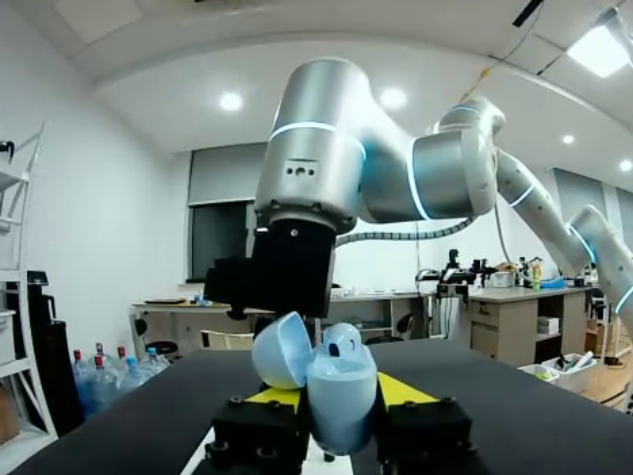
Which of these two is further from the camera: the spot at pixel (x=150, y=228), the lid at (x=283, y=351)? the spot at pixel (x=150, y=228)
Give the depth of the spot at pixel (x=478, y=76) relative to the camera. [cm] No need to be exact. 177 cm
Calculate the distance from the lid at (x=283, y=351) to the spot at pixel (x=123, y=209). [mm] 2856 mm
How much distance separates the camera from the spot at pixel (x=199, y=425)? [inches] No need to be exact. 11 in
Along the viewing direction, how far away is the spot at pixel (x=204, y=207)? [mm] 3214 mm
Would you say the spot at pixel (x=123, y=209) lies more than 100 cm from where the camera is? yes
